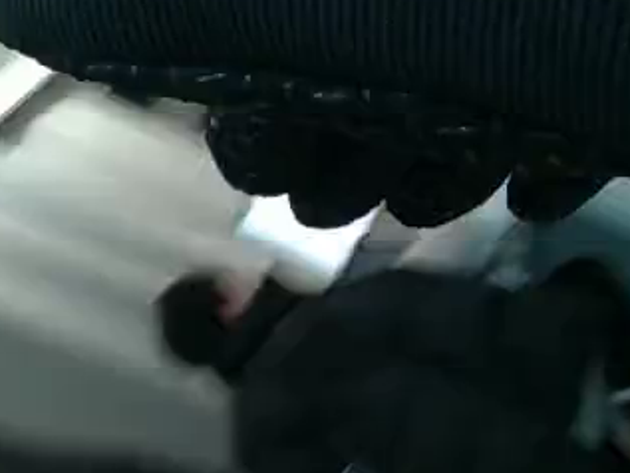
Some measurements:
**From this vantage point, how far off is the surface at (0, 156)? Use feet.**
11.4 ft

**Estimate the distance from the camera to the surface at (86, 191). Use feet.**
11.3 ft

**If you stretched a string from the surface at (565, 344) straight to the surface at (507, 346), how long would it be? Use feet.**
0.3 ft

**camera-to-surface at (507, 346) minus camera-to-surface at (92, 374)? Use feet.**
-5.9 ft

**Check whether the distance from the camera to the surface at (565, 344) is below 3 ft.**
no

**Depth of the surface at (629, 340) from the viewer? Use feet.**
5.1 ft

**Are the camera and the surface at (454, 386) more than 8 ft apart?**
no

